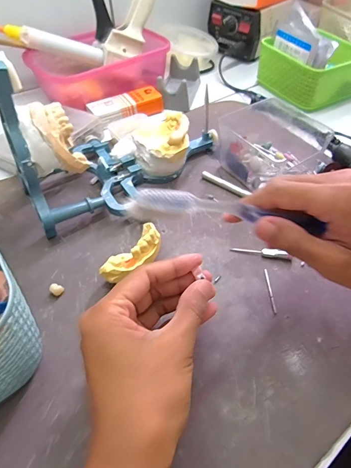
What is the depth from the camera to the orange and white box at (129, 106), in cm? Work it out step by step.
Edges: (91, 113), (162, 96)
Actual size across the view ≈ 10.2 cm
Size in the image = sqrt((162 - 91)^2 + (113 - 96)^2) = 73 px
Focal length ≈ 330 px
Depth = focal length * actual size / size in the image = 330 * 10.2 / 73 = 46.1 cm
